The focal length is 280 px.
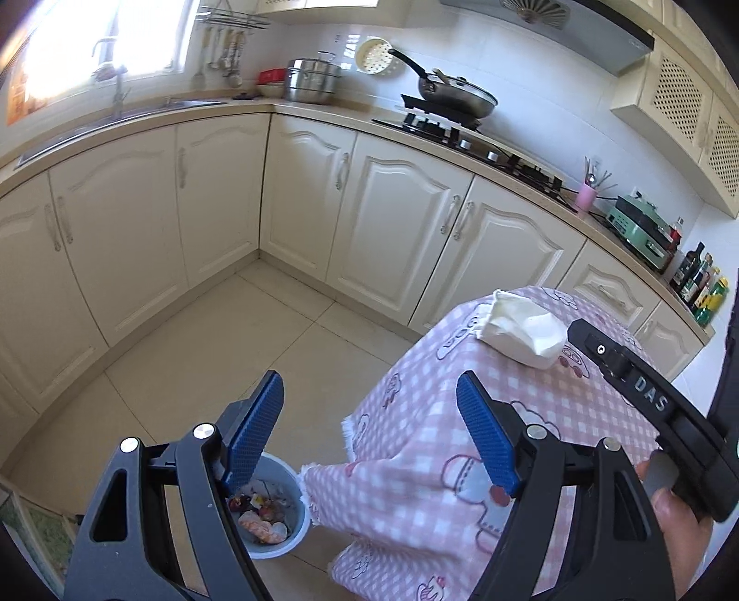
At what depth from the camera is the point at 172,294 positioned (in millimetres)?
930

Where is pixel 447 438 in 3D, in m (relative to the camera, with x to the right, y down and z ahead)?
(0.058, 0.102, 0.189)

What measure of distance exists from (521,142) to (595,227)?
0.612 m

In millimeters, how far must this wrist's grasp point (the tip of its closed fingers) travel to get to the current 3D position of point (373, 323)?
1132

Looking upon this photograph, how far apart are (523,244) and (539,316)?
65.3 centimetres

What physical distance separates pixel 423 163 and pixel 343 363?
0.761 m

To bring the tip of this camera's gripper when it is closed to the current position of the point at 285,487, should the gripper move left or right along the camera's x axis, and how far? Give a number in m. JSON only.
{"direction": "left", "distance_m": 0.206}

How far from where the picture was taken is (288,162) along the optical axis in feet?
3.310

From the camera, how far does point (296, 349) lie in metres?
1.062

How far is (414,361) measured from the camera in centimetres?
37.1

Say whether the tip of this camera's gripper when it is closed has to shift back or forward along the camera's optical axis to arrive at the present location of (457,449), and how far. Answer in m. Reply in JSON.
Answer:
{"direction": "forward", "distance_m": 0.049}

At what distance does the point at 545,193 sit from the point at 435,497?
92.9 cm

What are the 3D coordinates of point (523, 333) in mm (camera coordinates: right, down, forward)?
(145, 30, 240)

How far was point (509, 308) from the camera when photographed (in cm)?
25.1

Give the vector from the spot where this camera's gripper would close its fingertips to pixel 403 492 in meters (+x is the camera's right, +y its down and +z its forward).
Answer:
(0.027, 0.114, 0.055)

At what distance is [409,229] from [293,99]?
3.042 feet

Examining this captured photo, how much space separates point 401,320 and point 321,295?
39.1cm

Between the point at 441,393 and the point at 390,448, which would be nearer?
the point at 441,393

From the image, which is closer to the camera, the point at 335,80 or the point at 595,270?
the point at 595,270

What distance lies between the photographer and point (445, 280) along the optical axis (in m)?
0.989

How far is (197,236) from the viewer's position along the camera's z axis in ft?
3.045

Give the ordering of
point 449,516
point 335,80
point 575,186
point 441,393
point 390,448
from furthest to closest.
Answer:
point 335,80 → point 575,186 → point 390,448 → point 441,393 → point 449,516

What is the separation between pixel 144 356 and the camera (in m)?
0.809

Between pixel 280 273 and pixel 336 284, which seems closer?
pixel 336 284

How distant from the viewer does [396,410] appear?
33.4 cm

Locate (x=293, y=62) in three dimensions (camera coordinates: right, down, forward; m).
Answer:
(-0.370, -1.167, 0.995)

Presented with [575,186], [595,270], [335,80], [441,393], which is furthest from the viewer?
[335,80]
